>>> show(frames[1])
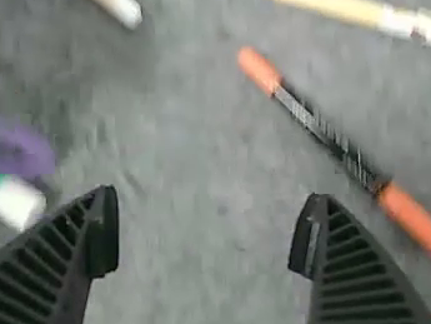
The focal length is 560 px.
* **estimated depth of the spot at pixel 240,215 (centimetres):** 29
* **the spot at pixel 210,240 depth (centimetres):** 28
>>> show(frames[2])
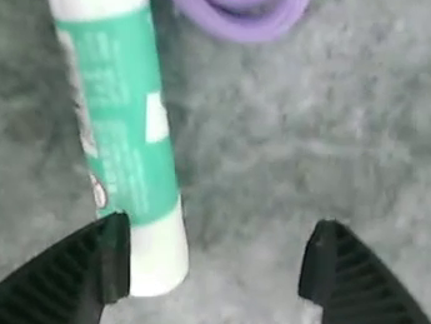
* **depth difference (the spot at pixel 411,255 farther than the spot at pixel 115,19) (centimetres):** 6
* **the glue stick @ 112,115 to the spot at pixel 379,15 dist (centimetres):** 6
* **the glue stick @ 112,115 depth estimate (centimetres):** 10
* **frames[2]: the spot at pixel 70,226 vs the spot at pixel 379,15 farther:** spot at pixel 70,226
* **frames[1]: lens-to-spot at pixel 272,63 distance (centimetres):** 30
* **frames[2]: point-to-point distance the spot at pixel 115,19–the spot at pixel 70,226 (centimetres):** 7
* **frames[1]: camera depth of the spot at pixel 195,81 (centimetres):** 30
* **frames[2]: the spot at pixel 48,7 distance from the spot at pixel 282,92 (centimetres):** 5
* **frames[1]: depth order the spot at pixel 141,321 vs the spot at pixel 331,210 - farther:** spot at pixel 141,321
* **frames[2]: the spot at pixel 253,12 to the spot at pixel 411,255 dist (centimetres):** 8
